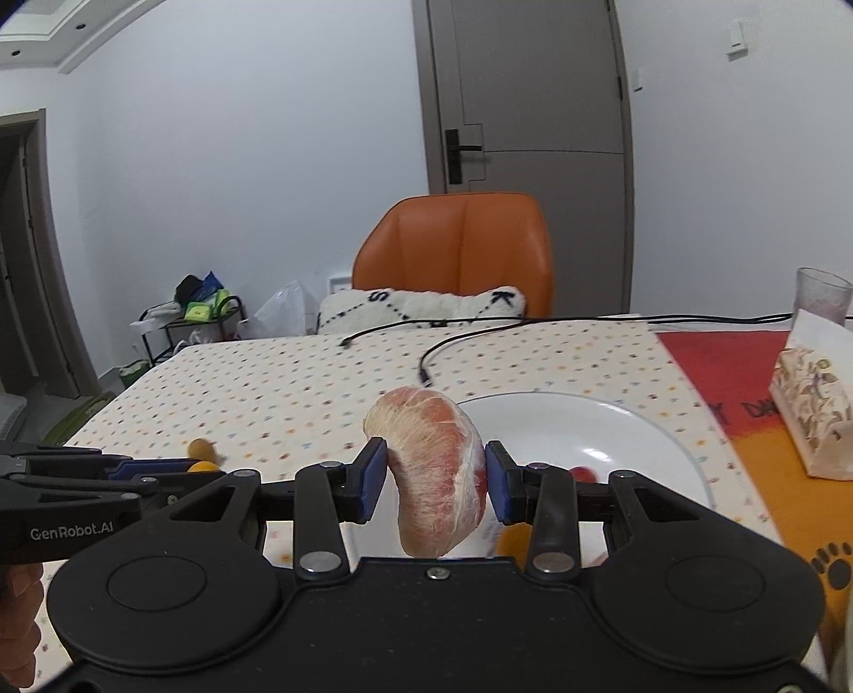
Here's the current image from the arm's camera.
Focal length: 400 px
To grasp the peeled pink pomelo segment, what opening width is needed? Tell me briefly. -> Somewhere near 0.030 m.
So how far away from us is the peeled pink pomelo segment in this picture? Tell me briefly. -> 0.121 m.
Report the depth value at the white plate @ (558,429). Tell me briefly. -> Estimated at 0.280 m.
